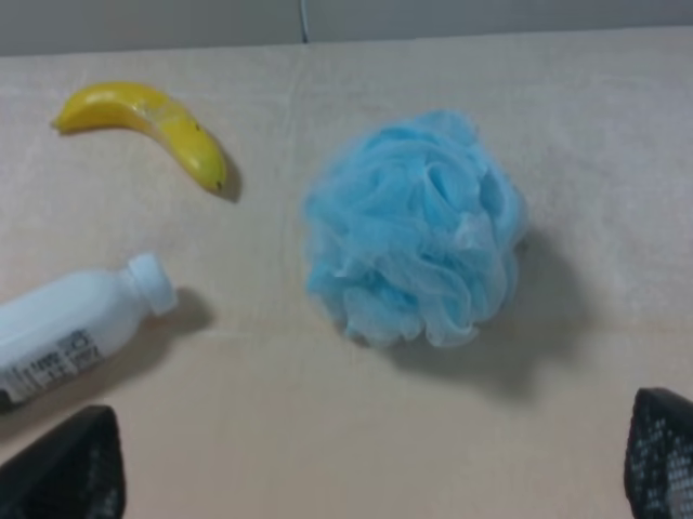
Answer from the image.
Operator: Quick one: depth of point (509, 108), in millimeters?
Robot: Around 508 millimeters.
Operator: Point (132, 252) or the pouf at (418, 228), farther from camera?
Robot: The more distant is point (132, 252).
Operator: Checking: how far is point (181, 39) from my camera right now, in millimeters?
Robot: That's 566 millimeters.
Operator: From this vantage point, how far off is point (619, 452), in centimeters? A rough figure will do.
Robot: Looks like 34 centimeters.
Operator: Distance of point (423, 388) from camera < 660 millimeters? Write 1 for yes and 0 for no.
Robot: 1
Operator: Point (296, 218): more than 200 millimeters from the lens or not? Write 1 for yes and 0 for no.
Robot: 1
